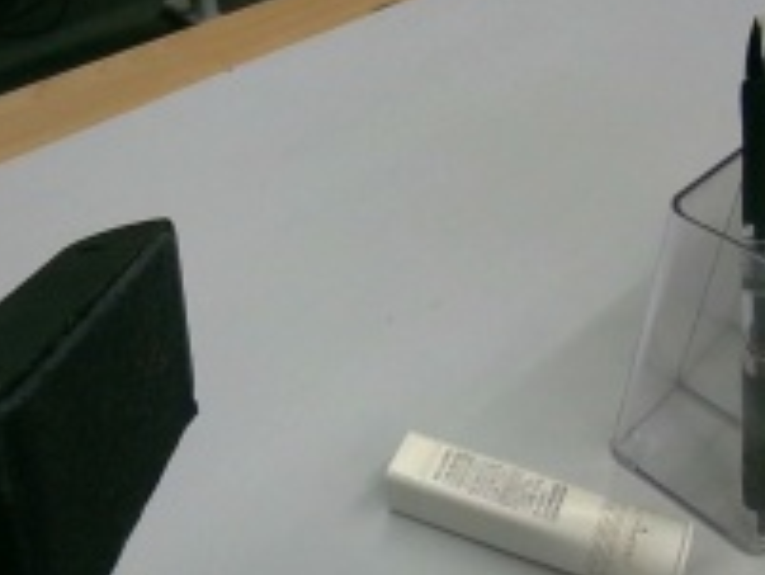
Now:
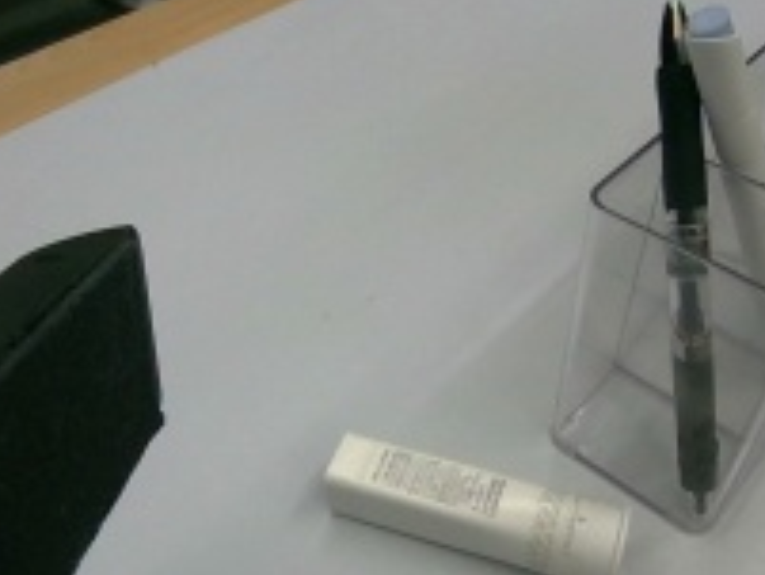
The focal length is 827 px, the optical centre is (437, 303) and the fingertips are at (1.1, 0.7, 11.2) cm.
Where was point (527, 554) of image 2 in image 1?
[586, 562]
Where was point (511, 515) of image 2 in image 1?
[572, 521]
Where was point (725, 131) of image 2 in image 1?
out of view
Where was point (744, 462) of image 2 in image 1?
out of view
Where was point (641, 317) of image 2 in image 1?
[707, 336]
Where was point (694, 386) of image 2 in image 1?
[762, 403]
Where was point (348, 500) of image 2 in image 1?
[407, 498]
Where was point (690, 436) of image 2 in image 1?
[756, 454]
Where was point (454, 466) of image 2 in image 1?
[516, 470]
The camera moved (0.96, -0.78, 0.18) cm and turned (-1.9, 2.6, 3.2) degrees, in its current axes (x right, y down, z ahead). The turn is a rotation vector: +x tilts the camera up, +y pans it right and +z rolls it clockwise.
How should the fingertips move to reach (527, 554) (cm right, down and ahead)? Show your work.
Same point in image 1: (586, 562)
Lens distortion: small
With the camera's turn undone = (586, 562) rotated by (1.9, -2.6, -3.2) degrees = (560, 523)
Shift in x = 560 - 527 = 33 px
Pixels from centre = 560 - 437 = 123 px
Depth = (focal length * move right - pixels from centre * move ahead) / shift = (827 * 0.96 - 123 * 0.18) / 33 = (793.92 - 22.14) / 33 = 771.78 / 33 = 23.4 cm
Right of the camera = (x - centre x) * depth / focal length = (527 - 437) * 23.4 / 827 = 2.5 cm
Down from the camera = (y - centre y) * depth / focal length = (554 - 303) * 23.4 / 827 = 7.1 cm
Offset = (right, down, depth) - fingertips = (2.5, 7.1, 23.4) - (1.1, 0.7, 11.2) = (1.4, 6.4, 12.2) cm
Between the fingers? no
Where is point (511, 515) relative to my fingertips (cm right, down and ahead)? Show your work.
Same point in image 1: (572, 521)
Lens distortion: small
With the camera's turn undone = (572, 521) rotated by (1.9, -2.6, -3.2) degrees = (544, 484)
Shift in x = 544 - 511 = 33 px
Pixels from centre = 544 - 437 = 107 px
Depth = (focal length * move right - pixels from centre * move ahead) / shift = (827 * 0.96 - 107 * 0.18) / 33 = (793.92 - 19.26) / 33 = 774.66 / 33 = 23.5 cm
Right of the camera = (x - centre x) * depth / focal length = (511 - 437) * 23.5 / 827 = 2.1 cm
Down from the camera = (y - centre y) * depth / focal length = (515 - 303) * 23.5 / 827 = 6.0 cm
Offset = (right, down, depth) - fingertips = (2.1, 6.0, 23.5) - (1.1, 0.7, 11.2) = (1.0, 5.3, 12.3) cm
Between the fingers? no
